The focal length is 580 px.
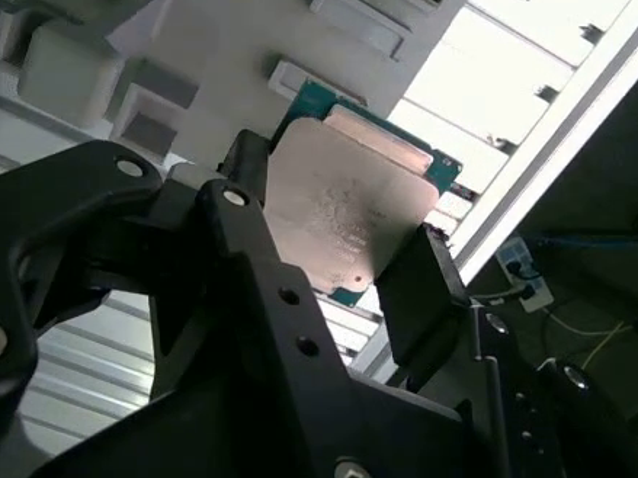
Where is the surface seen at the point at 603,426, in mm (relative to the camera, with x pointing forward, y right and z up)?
(102, 50, -33)

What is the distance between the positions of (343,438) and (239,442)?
0.013m

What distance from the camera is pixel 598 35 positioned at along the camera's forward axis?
33.6cm

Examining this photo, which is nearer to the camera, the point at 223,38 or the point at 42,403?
the point at 223,38

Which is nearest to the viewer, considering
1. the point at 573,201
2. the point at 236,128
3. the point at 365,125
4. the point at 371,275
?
the point at 365,125

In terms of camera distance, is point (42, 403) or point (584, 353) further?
point (584, 353)

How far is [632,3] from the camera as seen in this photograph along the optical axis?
32.5 cm

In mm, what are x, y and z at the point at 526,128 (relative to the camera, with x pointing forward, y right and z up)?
(364, 130, 69)

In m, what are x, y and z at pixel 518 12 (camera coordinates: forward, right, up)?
(0.327, 0.113, 0.129)

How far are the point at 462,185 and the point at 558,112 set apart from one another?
7.3 cm

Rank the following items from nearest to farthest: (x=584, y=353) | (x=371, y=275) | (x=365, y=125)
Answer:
(x=365, y=125), (x=371, y=275), (x=584, y=353)

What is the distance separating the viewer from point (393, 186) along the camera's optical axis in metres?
0.142

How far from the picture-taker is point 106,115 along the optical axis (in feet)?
1.136

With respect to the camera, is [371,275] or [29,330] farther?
[371,275]

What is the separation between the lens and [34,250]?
7.7 centimetres

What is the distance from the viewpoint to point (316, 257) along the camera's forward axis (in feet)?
0.501

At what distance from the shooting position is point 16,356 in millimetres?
60

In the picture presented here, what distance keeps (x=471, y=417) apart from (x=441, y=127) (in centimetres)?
29.1

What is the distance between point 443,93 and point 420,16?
0.168 ft

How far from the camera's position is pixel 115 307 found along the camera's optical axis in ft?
1.411

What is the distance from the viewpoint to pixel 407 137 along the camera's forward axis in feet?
0.456

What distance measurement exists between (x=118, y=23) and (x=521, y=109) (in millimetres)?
245

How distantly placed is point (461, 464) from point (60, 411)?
486 millimetres
